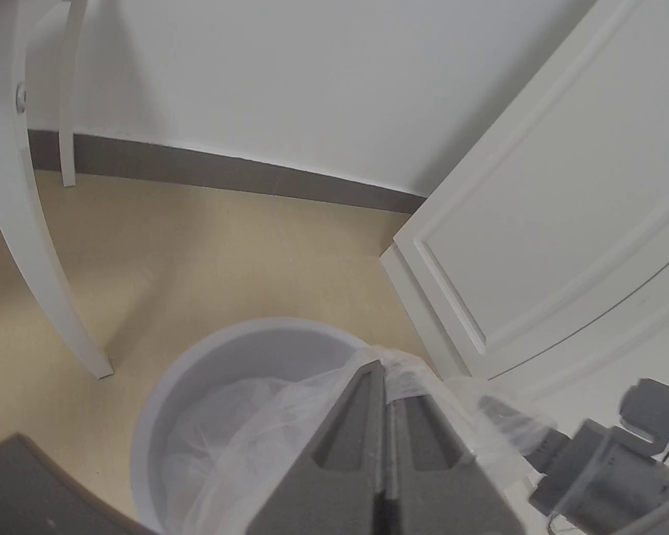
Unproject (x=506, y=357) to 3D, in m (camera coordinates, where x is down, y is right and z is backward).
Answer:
(0.183, 0.317, -0.433)

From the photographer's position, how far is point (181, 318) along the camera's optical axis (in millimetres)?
410

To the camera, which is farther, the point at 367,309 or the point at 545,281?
the point at 367,309

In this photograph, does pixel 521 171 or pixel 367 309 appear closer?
pixel 521 171

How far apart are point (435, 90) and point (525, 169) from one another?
1.084 feet

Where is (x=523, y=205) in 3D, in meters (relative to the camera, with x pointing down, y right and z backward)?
(-0.104, 0.335, -0.390)

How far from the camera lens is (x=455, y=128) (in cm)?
67.7

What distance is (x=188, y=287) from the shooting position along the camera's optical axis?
0.44m

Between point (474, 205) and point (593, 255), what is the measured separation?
24.4 cm

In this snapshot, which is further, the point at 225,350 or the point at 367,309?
the point at 367,309

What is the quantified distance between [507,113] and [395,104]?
27.1 cm

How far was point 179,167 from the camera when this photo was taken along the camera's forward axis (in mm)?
522

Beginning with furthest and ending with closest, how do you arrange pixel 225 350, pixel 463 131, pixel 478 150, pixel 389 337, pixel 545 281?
pixel 463 131, pixel 389 337, pixel 478 150, pixel 545 281, pixel 225 350

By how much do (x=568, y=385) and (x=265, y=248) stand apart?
2.112ft

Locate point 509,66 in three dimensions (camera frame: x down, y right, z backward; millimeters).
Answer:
(-556, 471, -505)

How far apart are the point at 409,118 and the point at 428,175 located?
0.28 metres

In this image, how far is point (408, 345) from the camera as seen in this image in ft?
1.95

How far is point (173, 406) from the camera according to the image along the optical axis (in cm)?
16.7

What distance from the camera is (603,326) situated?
287mm

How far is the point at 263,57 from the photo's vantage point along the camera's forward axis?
0.39m

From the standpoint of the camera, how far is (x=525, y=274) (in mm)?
398

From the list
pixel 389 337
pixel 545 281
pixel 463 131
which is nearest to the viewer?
pixel 545 281

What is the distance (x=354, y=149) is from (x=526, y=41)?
583 millimetres
